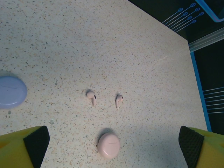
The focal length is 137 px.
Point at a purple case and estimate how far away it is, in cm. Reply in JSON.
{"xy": [10, 91], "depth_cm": 19.7}
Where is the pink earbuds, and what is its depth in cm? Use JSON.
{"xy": [91, 97], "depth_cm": 28.8}
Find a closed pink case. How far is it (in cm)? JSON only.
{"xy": [108, 145], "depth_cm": 26.8}
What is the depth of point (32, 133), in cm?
7.9
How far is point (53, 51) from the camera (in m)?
0.274
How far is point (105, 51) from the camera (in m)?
0.356
